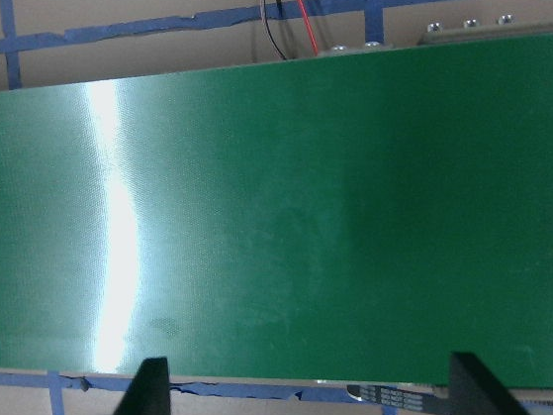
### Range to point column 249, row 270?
21.9 cm

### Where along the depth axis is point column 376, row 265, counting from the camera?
20.7 cm

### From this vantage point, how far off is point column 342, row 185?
20.5 cm

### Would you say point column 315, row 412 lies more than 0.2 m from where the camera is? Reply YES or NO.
YES

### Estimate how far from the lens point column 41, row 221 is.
23.8 cm

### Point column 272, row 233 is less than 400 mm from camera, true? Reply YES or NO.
YES

